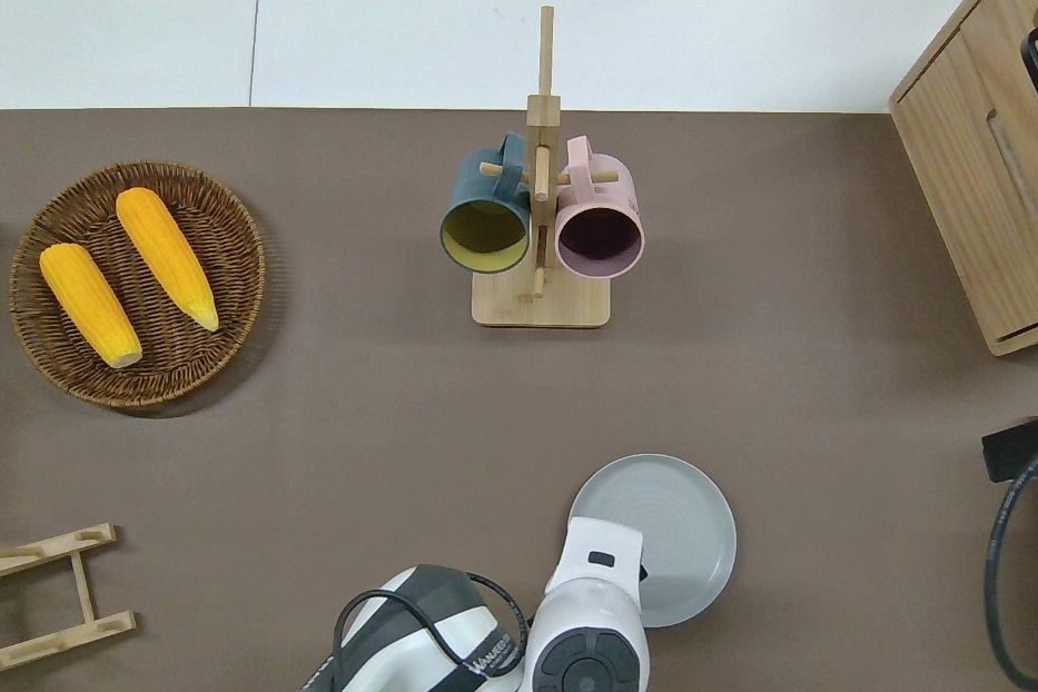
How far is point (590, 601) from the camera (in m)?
0.533
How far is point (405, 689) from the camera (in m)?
0.521
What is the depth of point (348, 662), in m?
0.488
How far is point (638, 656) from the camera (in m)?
0.501
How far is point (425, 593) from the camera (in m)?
0.532
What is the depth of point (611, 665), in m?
0.490
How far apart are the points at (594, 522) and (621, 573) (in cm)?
4.8
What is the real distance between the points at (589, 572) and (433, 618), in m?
0.151
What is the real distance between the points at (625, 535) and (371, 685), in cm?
24.2
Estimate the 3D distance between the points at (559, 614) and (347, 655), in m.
0.139
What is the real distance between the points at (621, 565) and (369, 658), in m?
0.222
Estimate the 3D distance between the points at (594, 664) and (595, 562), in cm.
15.0
